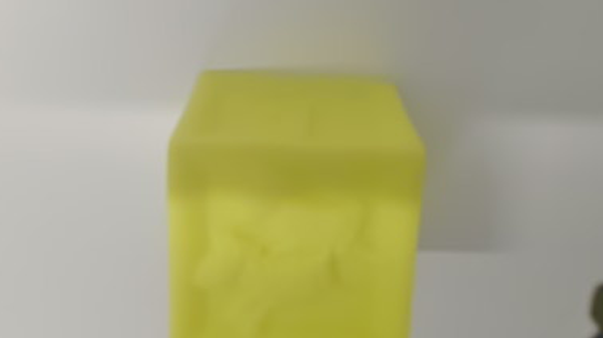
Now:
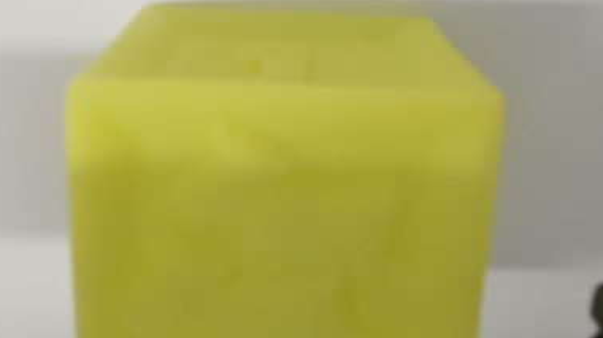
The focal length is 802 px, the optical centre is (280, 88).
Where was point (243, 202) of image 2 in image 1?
[270, 211]
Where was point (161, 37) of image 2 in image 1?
[214, 103]
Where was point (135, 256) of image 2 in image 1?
[206, 243]
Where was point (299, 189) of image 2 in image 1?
[304, 203]
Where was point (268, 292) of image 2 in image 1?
[286, 265]
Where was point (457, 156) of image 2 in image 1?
[397, 184]
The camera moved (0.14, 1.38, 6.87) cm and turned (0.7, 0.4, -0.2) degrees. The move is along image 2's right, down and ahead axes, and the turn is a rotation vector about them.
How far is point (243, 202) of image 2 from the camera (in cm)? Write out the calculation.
In image 1: (270, 211)
Lens distortion: small
With the camera's turn undone = (270, 211) rotated by (-0.7, -0.4, 0.2) degrees = (264, 221)
Parallax in x = 264 - 243 = 21 px
Pixels from centre = 264 - 280 = -16 px
Depth = (focal length * move right - pixels from centre * move ahead) / parallax = (802 * 0.14 - (-16) * 6.87) / 21 = (112.28 - (-109.92)) / 21 = 222.2 / 21 = 10.6 cm
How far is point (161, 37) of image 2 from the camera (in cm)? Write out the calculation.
In image 1: (214, 103)
Lens distortion: small
With the camera's turn undone = (214, 103) rotated by (-0.7, -0.4, 0.2) degrees = (208, 113)
Parallax in y = 113 - 37 = 76 px
Pixels from centre = 113 - 88 = 25 px
Depth = (focal length * move down - pixels from centre * move ahead) / parallax = (802 * 1.38 - 25 * 6.87) / 76 = (1106.76 - 171.75) / 76 = 935.01 / 76 = 12.3 cm
